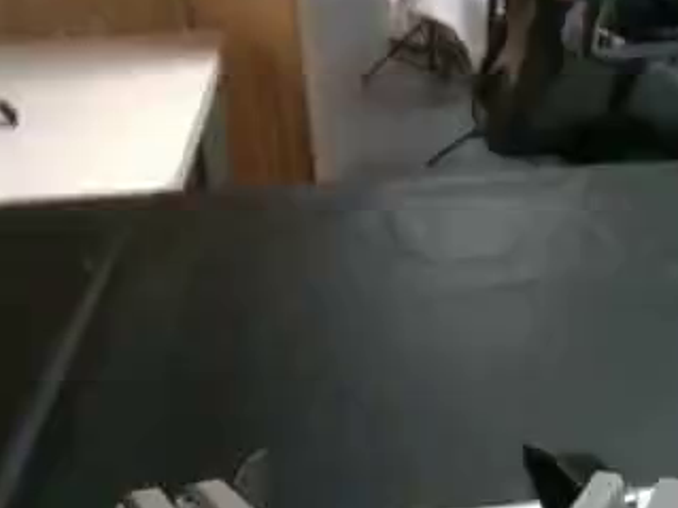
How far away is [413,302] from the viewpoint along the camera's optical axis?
1.538 feet

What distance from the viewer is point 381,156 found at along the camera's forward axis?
2776 millimetres

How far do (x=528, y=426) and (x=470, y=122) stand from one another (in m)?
2.725

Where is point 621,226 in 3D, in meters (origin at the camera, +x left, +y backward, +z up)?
(-0.216, -0.530, 0.021)

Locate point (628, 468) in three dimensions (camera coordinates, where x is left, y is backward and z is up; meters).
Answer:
(-0.143, -0.336, -0.106)

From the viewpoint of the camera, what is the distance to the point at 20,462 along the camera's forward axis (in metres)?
0.368

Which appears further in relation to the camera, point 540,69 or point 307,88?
point 540,69

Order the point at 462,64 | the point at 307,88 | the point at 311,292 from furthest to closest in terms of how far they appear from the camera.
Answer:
the point at 462,64, the point at 307,88, the point at 311,292

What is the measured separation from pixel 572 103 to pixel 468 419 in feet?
4.416

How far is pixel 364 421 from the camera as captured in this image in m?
0.378

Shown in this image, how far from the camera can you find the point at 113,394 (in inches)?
16.13

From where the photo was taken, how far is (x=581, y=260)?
19.49 inches

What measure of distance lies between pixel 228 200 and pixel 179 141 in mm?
184

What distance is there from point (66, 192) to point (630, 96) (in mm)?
1275

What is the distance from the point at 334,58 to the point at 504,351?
143.06 inches

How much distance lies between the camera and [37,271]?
53.3 centimetres

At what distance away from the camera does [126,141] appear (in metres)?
0.771

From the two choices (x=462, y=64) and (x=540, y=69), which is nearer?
(x=540, y=69)

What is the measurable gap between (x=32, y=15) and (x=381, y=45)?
301.3 centimetres

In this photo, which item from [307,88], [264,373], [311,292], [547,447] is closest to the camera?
[547,447]

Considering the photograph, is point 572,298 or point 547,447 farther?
point 572,298

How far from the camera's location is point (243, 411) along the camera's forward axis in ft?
1.287

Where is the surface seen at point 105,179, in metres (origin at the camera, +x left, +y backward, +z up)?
(0.224, -0.689, 0.071)
